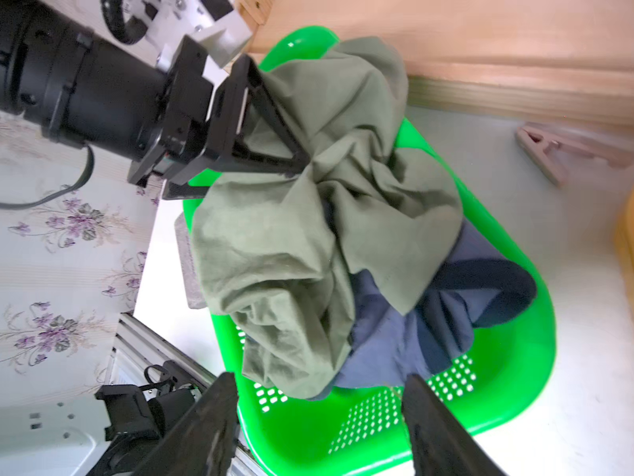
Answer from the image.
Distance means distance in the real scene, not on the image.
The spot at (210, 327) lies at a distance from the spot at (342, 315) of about 31.8 cm.
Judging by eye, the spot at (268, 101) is 17.5 cm from the camera.
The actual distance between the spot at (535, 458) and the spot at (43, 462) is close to 43.0 cm.
